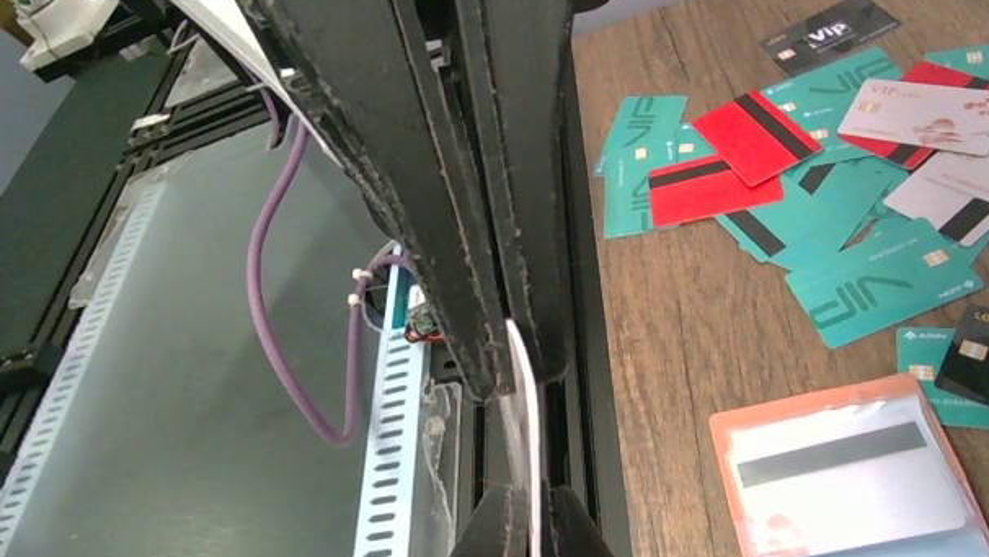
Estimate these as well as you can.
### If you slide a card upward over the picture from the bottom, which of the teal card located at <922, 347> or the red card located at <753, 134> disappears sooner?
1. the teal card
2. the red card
1

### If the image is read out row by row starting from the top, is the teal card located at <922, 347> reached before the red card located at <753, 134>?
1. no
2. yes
1

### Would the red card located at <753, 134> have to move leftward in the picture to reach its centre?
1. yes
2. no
1

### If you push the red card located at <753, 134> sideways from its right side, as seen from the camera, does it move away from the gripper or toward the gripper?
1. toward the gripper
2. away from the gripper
1

